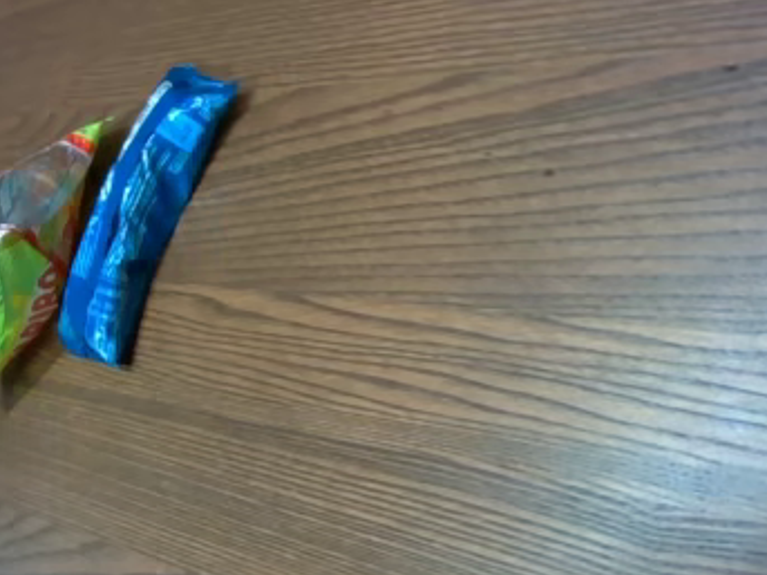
Measured side to side, is the shiny blue packet larger than 2 cm?
Answer:
Yep
What's the distance from my viewpoint to the shiny blue packet? Give it in cm. Round it. Digits only.
Answer:
43
